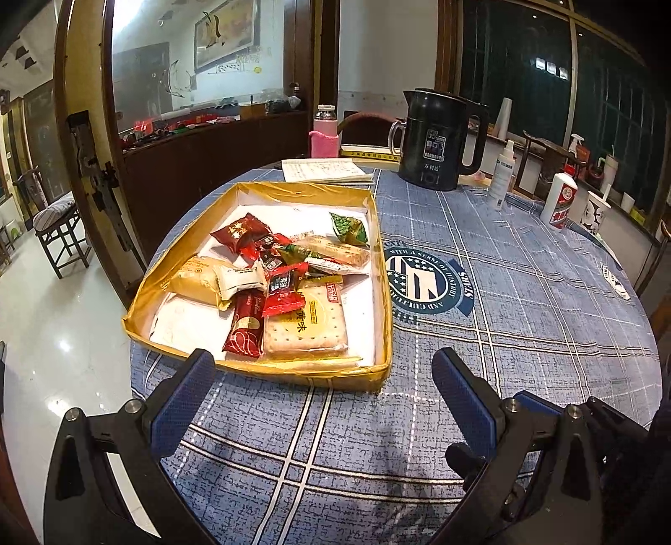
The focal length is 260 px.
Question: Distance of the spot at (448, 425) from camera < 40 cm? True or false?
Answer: True

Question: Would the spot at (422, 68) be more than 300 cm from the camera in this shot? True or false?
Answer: False

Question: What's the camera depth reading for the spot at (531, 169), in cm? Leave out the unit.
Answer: 108.9

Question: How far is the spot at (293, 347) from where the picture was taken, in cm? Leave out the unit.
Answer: 19.5

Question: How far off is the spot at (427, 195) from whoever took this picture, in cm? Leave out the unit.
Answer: 51.4

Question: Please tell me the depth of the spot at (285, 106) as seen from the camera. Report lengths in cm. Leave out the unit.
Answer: 137.4

